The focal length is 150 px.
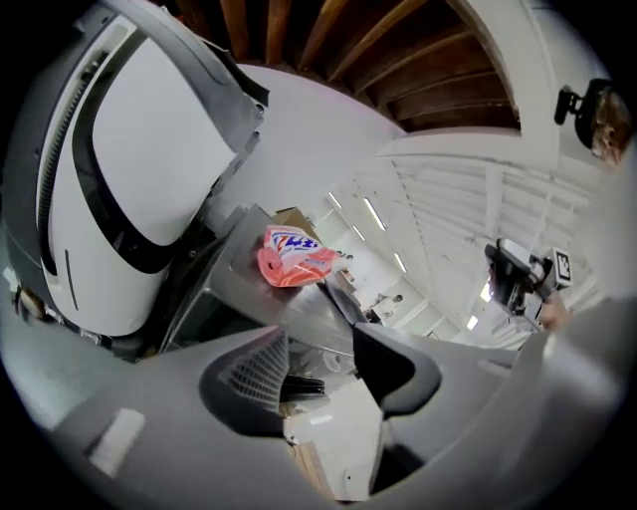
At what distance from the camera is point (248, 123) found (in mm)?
259

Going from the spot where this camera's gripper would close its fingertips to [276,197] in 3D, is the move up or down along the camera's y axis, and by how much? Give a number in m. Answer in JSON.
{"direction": "up", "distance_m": 0.610}

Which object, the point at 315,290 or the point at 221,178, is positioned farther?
the point at 221,178

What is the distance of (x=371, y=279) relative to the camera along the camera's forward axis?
642.7cm

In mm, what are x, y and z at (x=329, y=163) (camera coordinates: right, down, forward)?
(87, -909, 1380)

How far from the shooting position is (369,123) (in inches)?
48.13

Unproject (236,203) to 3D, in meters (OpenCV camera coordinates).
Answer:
(-0.818, -0.484, 1.297)

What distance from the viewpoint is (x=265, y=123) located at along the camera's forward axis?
3.237ft

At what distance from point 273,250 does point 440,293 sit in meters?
5.589

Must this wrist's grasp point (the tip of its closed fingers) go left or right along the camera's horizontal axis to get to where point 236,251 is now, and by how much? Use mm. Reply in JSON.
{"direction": "left", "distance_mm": 152}

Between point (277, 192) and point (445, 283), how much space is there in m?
4.497

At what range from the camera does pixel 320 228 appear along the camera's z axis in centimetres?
688.2

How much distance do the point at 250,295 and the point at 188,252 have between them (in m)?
1.267

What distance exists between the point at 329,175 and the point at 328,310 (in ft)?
4.714

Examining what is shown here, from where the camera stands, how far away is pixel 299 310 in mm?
268

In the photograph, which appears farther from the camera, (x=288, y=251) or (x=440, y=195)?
(x=440, y=195)

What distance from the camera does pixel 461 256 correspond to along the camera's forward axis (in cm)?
216.7

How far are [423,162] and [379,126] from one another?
32.70 inches

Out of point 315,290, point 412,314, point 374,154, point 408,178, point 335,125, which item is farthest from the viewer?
point 412,314

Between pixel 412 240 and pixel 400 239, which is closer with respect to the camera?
pixel 412 240

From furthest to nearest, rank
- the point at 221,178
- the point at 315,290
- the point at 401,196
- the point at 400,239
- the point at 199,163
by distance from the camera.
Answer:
the point at 400,239 → the point at 401,196 → the point at 221,178 → the point at 315,290 → the point at 199,163

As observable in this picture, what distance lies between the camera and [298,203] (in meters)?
1.520

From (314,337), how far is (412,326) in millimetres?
6183

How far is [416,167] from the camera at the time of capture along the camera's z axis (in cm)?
177.7

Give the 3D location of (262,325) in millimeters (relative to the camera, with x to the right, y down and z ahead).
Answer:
(-75, 91, 173)

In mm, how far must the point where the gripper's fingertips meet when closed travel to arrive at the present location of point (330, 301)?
376

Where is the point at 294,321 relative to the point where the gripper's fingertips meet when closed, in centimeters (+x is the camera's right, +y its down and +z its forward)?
(-5.2, 5.5, 11.8)
